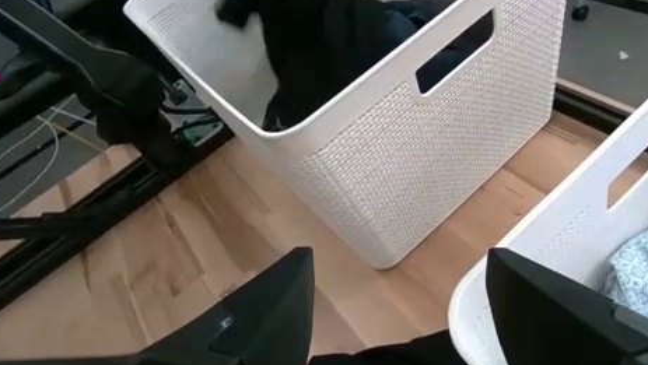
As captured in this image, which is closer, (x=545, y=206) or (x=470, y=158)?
(x=545, y=206)

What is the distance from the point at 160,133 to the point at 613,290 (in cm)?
55.4

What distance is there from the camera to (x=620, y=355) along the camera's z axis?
0.187ft

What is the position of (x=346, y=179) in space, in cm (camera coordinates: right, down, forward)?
(1.6, -0.2, 31.8)

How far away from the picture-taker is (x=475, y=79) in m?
0.345

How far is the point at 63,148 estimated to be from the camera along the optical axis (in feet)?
8.908

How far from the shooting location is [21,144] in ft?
9.628

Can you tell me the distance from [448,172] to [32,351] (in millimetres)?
518

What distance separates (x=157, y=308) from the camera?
1.735 ft

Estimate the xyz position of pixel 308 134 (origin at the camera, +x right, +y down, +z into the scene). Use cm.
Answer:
(-0.8, -2.8, 27.4)

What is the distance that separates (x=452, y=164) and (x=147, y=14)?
38.6cm

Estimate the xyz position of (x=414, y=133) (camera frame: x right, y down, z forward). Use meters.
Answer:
(0.068, -0.036, 0.335)

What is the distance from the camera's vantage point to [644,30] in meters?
1.580

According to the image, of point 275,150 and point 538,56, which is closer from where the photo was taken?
point 275,150

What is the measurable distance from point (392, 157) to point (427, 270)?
0.479 feet

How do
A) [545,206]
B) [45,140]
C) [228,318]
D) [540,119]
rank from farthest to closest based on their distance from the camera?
[45,140] → [540,119] → [545,206] → [228,318]

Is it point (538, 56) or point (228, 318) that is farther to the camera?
point (538, 56)

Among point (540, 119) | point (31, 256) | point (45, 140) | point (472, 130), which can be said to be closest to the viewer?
point (472, 130)

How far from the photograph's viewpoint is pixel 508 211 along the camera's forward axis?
42.7 centimetres

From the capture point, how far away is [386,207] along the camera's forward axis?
36.8 centimetres

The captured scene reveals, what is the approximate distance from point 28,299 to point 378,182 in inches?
20.84

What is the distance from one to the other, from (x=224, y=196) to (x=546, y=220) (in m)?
0.478

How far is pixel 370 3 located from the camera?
1.501 ft
